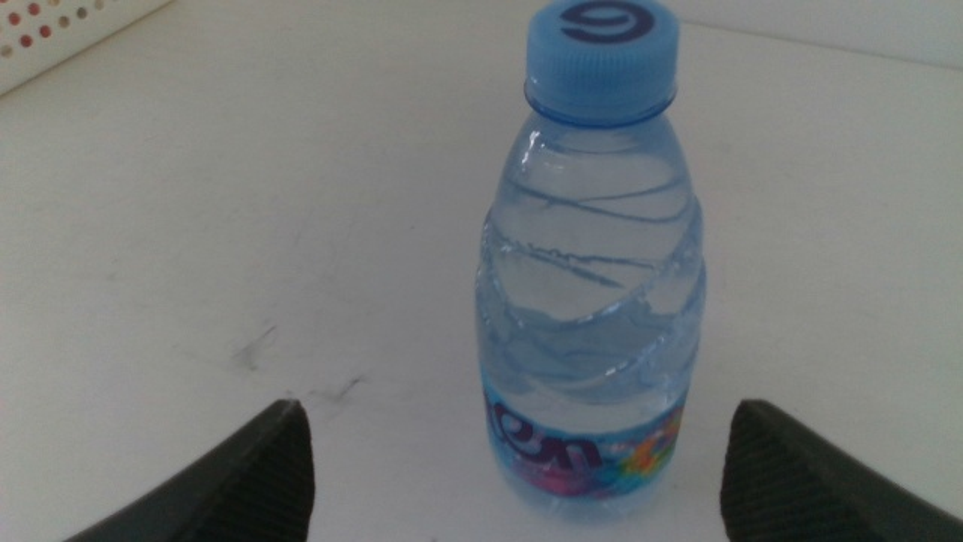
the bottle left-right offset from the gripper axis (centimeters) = right: 2.0
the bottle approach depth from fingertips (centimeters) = 5.2
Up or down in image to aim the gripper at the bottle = up
